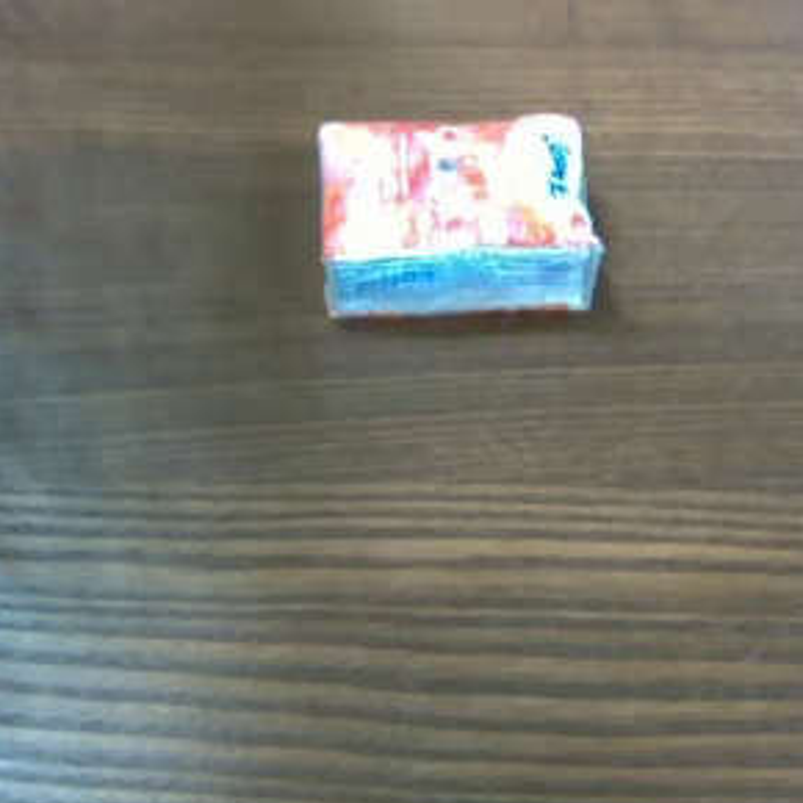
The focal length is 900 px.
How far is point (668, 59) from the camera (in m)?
0.312
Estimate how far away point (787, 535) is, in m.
0.232
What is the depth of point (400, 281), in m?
0.241
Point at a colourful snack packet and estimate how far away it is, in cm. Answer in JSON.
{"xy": [455, 197], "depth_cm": 23.8}
